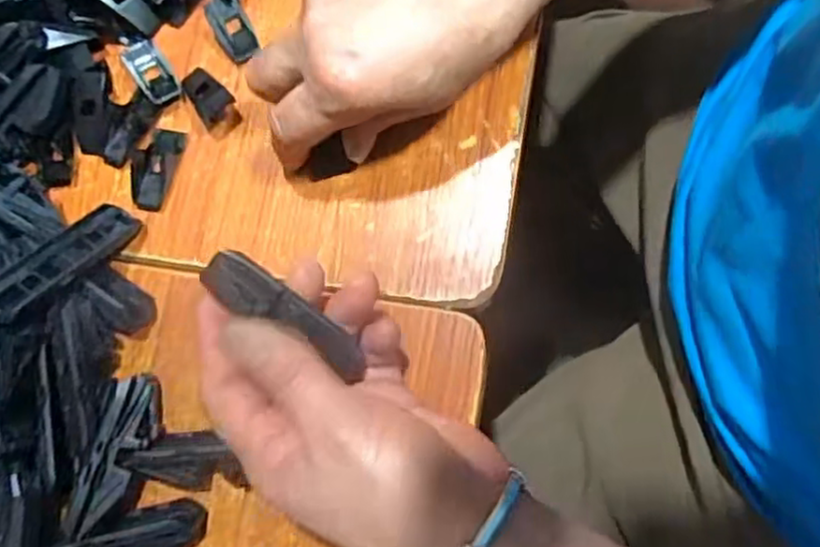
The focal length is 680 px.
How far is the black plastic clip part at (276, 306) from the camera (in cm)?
28.8
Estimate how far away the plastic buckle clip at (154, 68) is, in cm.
35.4
